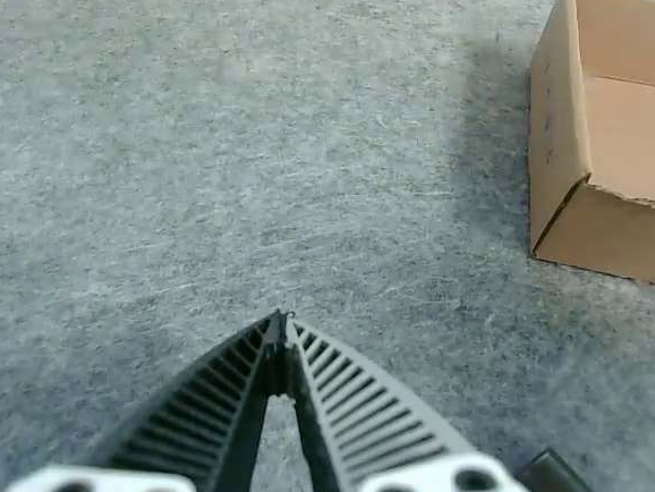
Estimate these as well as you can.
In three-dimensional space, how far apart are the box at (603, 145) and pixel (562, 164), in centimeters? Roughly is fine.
8 cm
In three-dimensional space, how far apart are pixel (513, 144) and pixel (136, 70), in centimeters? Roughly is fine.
22 cm
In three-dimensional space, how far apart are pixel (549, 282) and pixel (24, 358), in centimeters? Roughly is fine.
22 cm
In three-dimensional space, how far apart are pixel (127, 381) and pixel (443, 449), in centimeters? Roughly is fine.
14 cm
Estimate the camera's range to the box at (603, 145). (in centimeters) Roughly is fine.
28 cm
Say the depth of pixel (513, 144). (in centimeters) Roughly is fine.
28 cm
